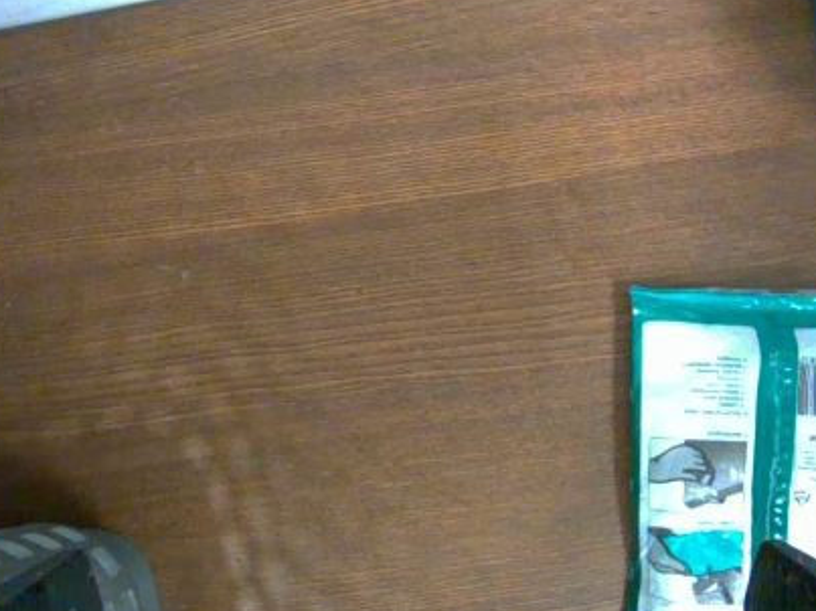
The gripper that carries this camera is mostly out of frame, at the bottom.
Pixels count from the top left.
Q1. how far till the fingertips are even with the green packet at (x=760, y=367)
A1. 23.6 cm

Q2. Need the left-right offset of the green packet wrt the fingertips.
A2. 17.6 cm to the right

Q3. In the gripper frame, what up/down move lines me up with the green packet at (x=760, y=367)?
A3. 8.7 cm down

